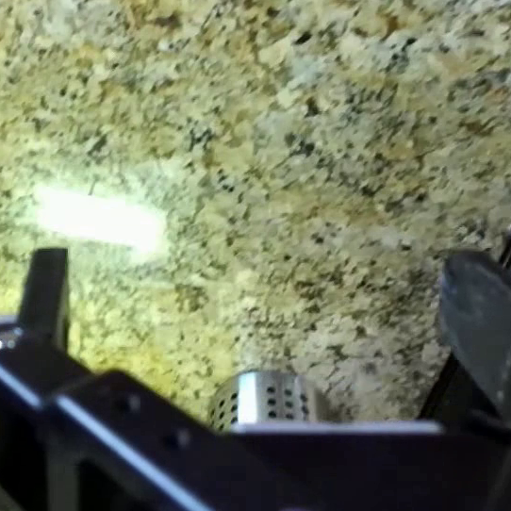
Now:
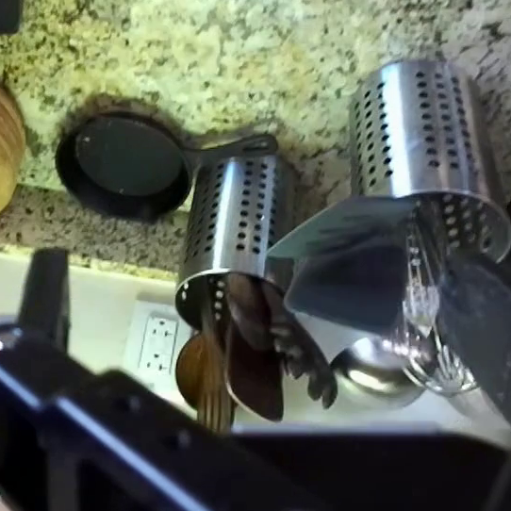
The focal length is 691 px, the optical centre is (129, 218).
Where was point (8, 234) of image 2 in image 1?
out of view
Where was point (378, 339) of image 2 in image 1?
out of view
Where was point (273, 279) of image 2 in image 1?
out of view
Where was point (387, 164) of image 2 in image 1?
hidden
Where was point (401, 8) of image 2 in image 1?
[251, 324]
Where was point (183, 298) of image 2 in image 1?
out of view
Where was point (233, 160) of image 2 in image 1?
hidden
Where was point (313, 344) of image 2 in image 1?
out of view
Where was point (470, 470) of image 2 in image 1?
on the gripper
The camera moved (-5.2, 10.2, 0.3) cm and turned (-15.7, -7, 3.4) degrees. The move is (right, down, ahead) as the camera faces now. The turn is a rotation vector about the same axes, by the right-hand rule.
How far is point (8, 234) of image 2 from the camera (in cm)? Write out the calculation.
Same point in image 1: out of view, so can't triangulate
Depth by eye ≈ 81.6 cm
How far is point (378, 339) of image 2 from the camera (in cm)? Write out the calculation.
Same point in image 1: out of view, so can't triangulate
Depth by eye ≈ 59.1 cm
